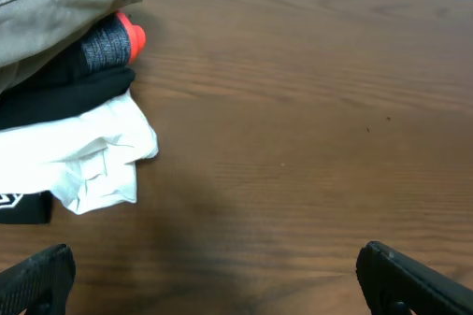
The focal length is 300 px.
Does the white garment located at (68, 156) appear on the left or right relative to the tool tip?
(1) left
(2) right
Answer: (1)
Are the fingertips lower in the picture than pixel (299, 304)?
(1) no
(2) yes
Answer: (1)
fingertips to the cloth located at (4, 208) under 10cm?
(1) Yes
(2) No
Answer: (2)
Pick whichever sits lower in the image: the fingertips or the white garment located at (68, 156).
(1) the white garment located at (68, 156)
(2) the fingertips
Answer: (2)
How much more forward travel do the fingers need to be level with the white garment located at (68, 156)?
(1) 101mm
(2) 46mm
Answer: (1)
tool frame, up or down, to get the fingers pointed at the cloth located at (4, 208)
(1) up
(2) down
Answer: (2)
